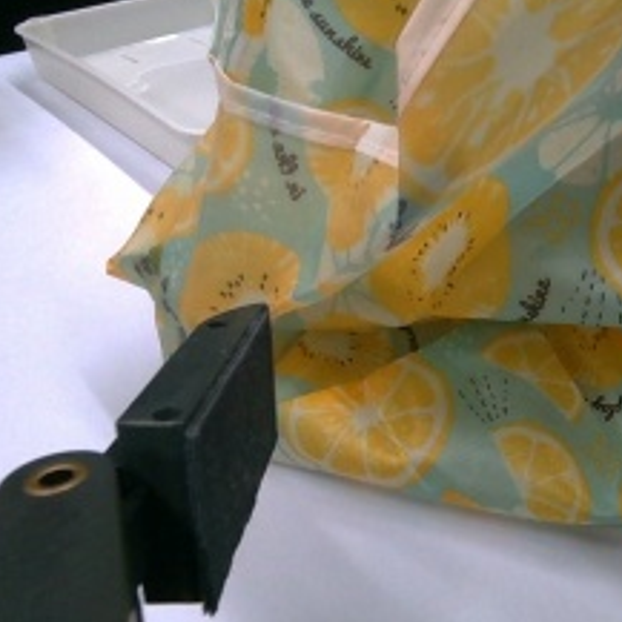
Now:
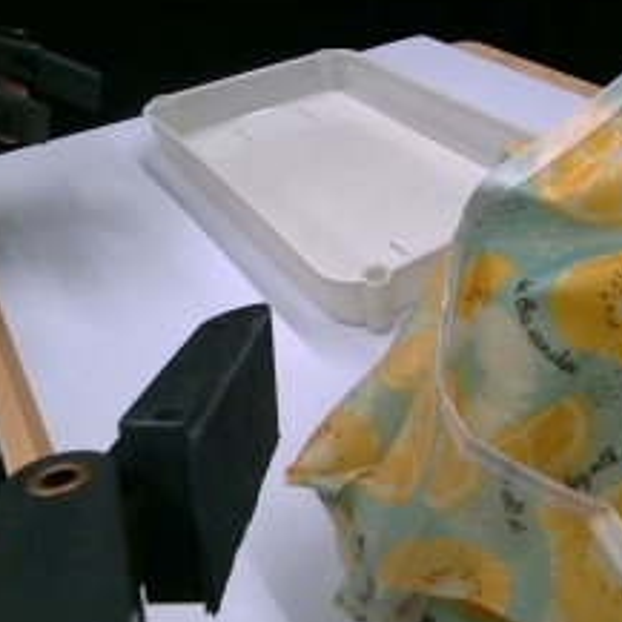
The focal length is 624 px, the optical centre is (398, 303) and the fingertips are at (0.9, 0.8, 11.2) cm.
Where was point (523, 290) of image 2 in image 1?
out of view
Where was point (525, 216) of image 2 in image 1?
out of view
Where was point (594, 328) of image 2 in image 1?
[380, 9]
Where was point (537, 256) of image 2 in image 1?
out of view
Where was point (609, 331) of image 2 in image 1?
[394, 13]
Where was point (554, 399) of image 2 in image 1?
[349, 98]
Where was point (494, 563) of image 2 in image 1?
[286, 256]
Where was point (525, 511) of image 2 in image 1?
[299, 165]
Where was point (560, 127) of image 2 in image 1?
out of view
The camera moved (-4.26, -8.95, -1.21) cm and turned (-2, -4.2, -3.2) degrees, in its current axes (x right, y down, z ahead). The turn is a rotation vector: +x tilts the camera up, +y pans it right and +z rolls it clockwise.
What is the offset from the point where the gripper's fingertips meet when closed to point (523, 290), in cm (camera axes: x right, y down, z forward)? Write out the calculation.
Match in image 1: out of view, so can't triangulate
Depth ≈ 17.0 cm
Right of the camera = (x − centre x) × depth / focal length = (523 − 398) × 17.0 / 624 = 3.4 cm
Down from the camera = (y − centre y) × depth / focal length = (290 − 303) × 17.0 / 624 = -0.4 cm
Offset = (right, down, depth) − fingertips = (3.4, -0.4, 17.0) − (0.9, 0.8, 11.2) = (2.5, -1.2, 5.8) cm
Would closing now pinch that exact spot? no
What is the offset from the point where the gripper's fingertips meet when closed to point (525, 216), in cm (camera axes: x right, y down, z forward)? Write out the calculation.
Match in image 1: out of view, so can't triangulate
Depth ≈ 17.4 cm
Right of the camera = (x − centre x) × depth / focal length = (525 − 398) × 17.4 / 624 = 3.5 cm
Down from the camera = (y − centre y) × depth / focal length = (216 − 303) × 17.4 / 624 = -2.4 cm
Offset = (right, down, depth) − fingertips = (3.5, -2.4, 17.4) − (0.9, 0.8, 11.2) = (2.6, -3.2, 6.2) cm
Would closing now pinch that exact spot? no
